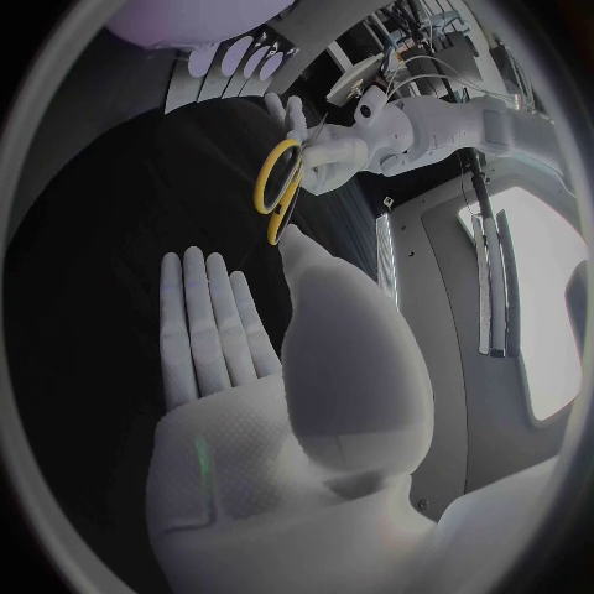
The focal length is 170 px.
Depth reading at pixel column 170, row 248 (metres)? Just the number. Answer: 0.419
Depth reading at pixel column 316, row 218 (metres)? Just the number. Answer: 1.143
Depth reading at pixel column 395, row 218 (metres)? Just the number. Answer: 2.312
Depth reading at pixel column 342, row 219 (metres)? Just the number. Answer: 1.501
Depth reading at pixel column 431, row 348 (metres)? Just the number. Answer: 1.091
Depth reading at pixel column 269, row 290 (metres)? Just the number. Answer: 0.712
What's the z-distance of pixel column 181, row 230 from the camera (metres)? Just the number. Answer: 0.456
